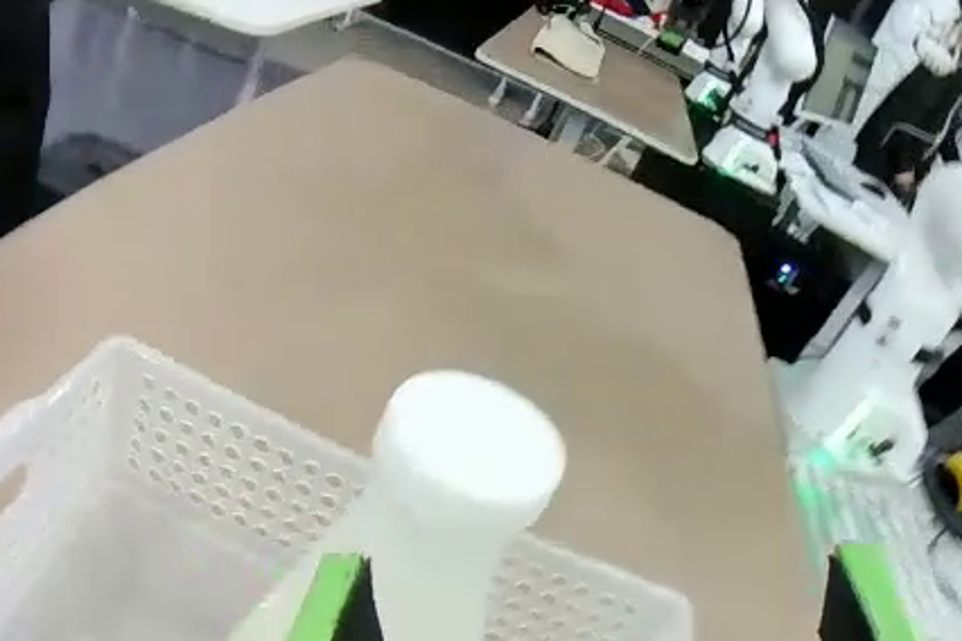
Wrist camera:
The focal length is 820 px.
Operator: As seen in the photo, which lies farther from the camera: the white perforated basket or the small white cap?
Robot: The white perforated basket.
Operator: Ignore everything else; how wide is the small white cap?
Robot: 2.0 inches.
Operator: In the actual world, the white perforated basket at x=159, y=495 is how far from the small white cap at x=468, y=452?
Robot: 8.5 inches.
